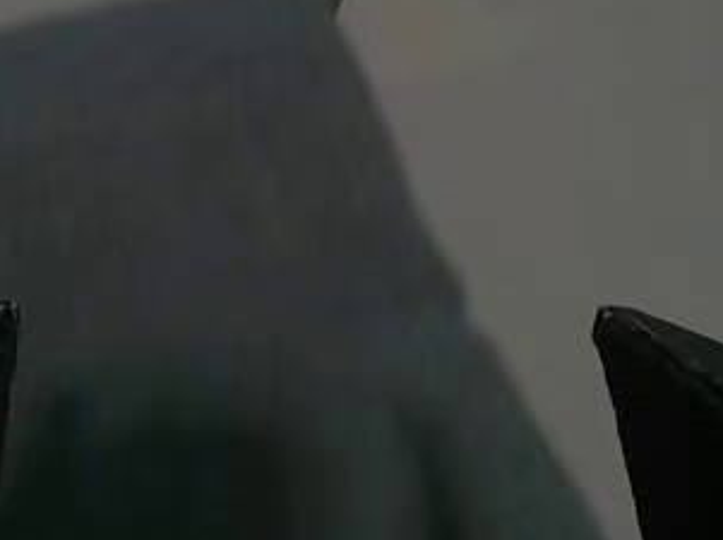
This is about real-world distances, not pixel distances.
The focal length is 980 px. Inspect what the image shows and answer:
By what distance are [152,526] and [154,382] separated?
0.090 ft

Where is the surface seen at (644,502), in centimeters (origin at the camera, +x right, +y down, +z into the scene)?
(2.8, 2.3, 10.5)

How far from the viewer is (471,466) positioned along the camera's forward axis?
7.60 inches

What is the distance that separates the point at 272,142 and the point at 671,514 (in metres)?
0.140

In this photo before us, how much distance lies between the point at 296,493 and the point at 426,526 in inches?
0.97

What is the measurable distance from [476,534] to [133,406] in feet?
0.221

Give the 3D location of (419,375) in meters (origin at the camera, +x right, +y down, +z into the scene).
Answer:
(0.011, 0.021, 0.200)

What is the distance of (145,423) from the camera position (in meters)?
0.177

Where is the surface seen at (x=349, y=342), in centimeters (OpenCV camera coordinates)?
(-0.3, 1.4, 19.9)

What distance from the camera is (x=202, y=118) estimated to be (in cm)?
22.0

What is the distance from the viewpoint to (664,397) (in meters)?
0.100

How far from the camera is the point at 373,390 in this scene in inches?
7.68

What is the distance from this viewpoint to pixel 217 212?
0.206m

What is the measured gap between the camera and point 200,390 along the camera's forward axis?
0.184 meters

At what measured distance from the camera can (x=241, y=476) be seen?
17.8 centimetres

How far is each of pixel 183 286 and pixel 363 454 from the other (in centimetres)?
4.8

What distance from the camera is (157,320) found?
0.189 m
